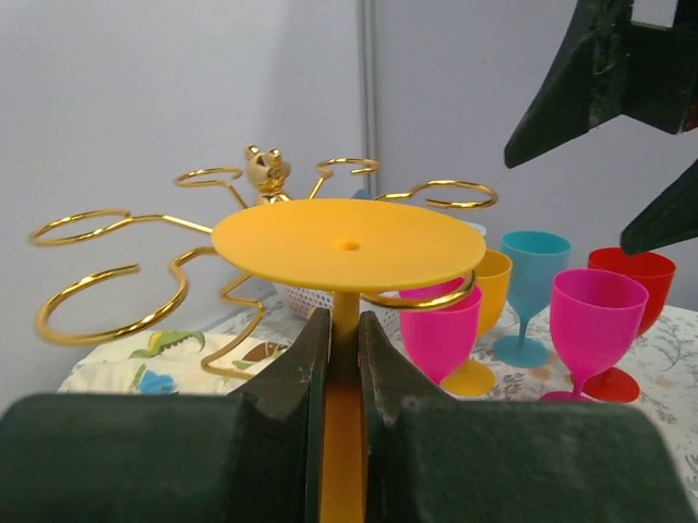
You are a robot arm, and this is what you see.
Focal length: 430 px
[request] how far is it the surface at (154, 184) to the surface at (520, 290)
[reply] 51.5 cm
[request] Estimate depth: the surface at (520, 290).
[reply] 52.3 cm
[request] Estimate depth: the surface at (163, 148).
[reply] 59.6 cm
